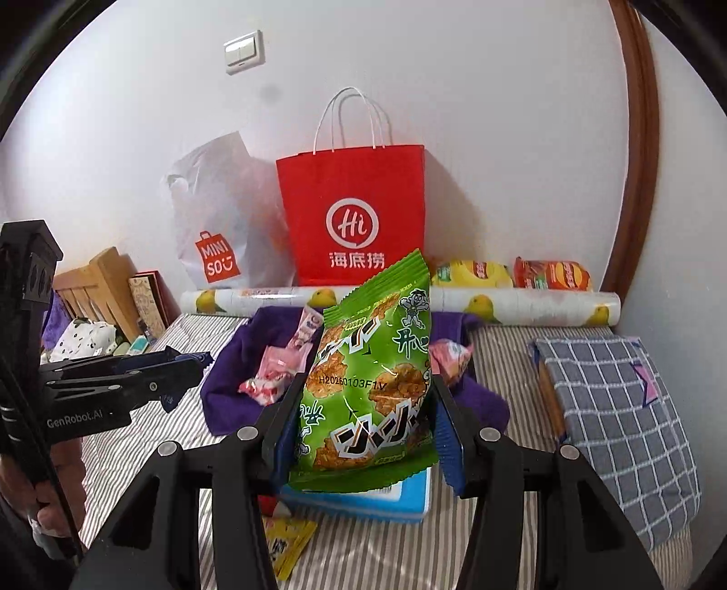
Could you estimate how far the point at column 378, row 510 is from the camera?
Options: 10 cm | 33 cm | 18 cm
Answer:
18 cm
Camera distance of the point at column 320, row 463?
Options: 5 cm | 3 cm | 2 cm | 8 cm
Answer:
8 cm
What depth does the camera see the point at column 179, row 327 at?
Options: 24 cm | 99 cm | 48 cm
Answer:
48 cm
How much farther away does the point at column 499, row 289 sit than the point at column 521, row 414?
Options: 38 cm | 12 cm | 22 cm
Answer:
12 cm
